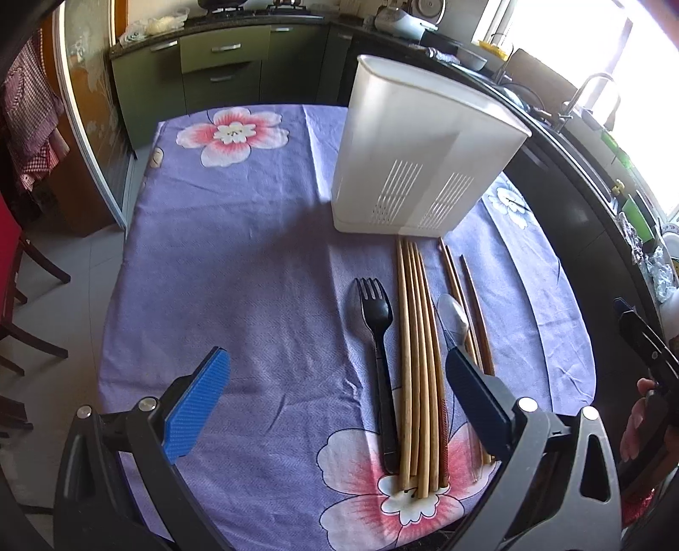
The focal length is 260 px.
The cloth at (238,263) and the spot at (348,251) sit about 102mm from each other.
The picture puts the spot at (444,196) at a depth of 213mm.
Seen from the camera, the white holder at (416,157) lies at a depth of 172mm.
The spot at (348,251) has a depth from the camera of 246mm.
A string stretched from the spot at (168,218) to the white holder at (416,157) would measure 241mm.
